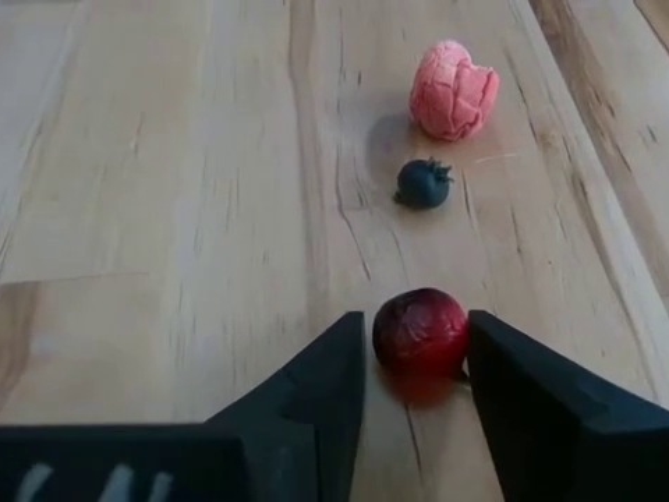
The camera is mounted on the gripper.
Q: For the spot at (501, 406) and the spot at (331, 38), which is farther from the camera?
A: the spot at (331, 38)
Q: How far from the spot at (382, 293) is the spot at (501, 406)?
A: around 4.9 centimetres
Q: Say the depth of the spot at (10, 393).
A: around 11.8 centimetres
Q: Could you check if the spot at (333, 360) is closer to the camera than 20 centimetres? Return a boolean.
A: true
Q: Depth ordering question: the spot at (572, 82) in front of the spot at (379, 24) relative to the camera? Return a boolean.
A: true
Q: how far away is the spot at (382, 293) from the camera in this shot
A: around 12.3 centimetres
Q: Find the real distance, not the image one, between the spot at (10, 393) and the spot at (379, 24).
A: around 17.2 centimetres
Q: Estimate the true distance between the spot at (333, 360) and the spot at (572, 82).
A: around 14.3 centimetres
